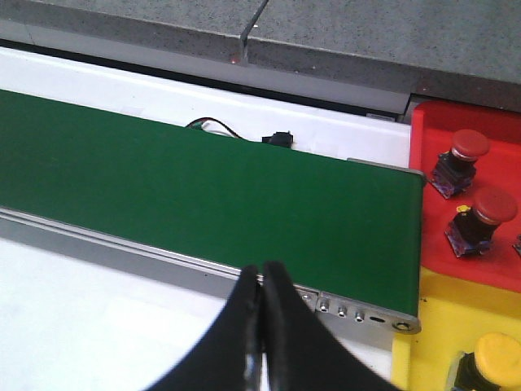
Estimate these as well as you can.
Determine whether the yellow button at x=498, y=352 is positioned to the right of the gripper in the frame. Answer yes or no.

yes

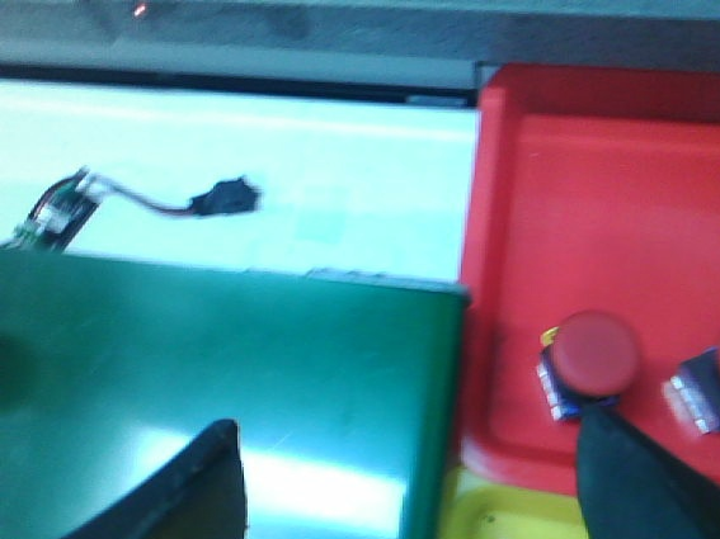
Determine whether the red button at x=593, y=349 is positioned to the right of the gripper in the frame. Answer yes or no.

yes

